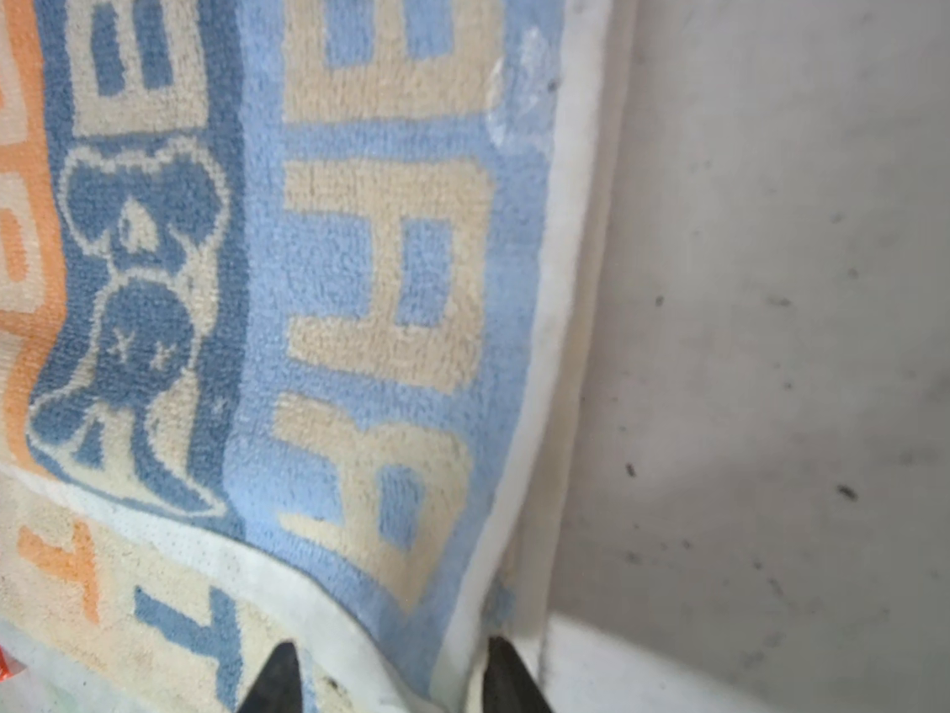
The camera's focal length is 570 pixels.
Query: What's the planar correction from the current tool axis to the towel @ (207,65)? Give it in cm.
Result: 3.2 cm to the left / 8.4 cm up
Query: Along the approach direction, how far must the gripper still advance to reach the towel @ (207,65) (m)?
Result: 0.052 m
